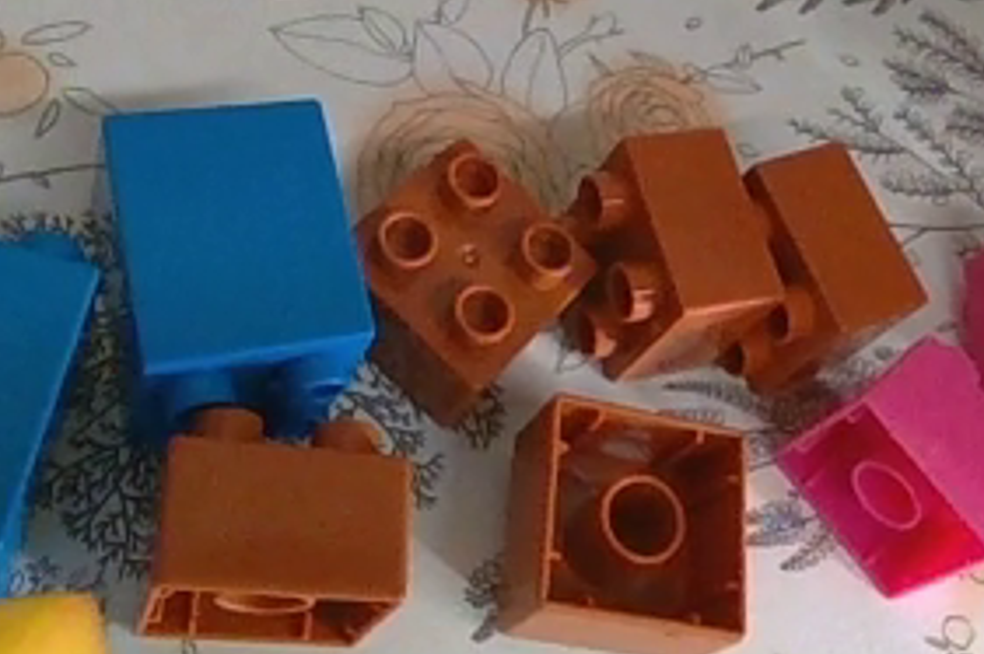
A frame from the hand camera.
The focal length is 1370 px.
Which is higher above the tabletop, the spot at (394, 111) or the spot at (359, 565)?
the spot at (359, 565)

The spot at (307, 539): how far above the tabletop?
~0.031m

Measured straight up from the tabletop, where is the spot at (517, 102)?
~0.000m

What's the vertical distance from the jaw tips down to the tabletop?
~0.112m

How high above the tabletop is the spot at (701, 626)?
~0.024m

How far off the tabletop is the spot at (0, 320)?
~0.032m

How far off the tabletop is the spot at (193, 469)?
~0.031m

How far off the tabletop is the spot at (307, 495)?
~0.032m

